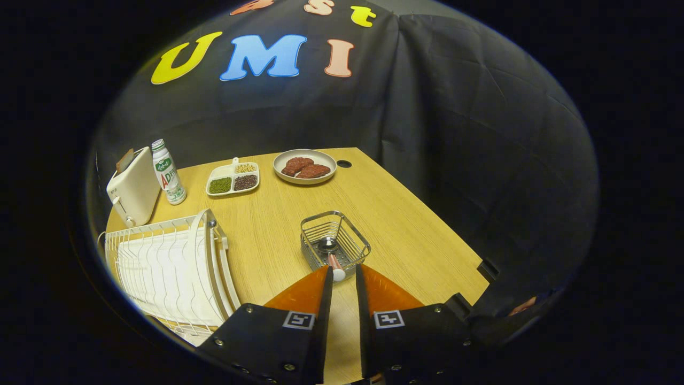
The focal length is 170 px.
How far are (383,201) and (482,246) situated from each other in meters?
0.699

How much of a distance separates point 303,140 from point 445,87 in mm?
774

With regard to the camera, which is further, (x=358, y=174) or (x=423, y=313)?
(x=358, y=174)

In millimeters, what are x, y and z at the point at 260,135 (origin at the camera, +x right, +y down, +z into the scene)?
(-381, -328, 667)

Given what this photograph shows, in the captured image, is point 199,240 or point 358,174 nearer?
point 199,240

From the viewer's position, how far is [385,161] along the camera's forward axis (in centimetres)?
100.8

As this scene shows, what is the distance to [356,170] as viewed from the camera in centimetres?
62.3

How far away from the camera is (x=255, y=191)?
0.425 meters

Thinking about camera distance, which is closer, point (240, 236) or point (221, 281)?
point (221, 281)

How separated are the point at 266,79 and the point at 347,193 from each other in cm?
64.8

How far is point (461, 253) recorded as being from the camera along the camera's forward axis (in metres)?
0.337

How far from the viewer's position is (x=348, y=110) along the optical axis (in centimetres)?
80.9

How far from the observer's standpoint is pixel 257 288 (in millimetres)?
221

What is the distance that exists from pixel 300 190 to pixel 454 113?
768 millimetres

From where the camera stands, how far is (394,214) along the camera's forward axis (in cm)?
43.6

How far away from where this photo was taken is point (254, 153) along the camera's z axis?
0.705 metres

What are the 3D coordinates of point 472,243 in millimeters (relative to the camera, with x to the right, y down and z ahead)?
(671, 265, 727)

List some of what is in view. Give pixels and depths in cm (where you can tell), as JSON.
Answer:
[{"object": "white dish rack", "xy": [171, 267]}, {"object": "pale plate", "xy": [303, 178], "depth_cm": 46.0}, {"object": "counter", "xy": [405, 224], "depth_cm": 40.8}, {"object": "wire basket", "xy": [335, 243]}]
